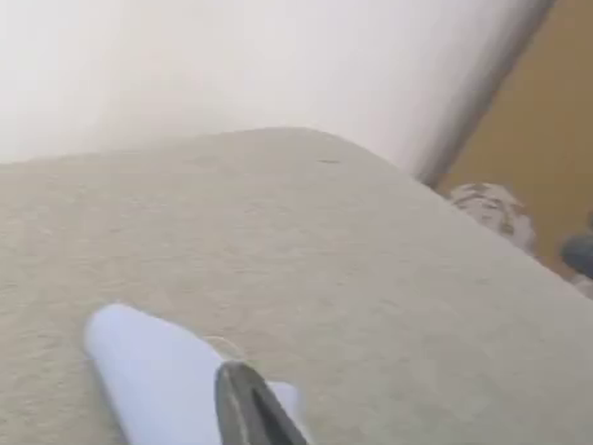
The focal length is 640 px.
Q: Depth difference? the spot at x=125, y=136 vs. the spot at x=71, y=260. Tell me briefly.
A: Just about 0.30 metres.
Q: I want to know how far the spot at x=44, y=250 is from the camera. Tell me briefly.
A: About 0.34 metres.
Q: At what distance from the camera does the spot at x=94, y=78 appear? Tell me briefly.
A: Roughly 0.58 metres from the viewpoint.
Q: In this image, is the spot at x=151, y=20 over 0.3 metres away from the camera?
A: Yes
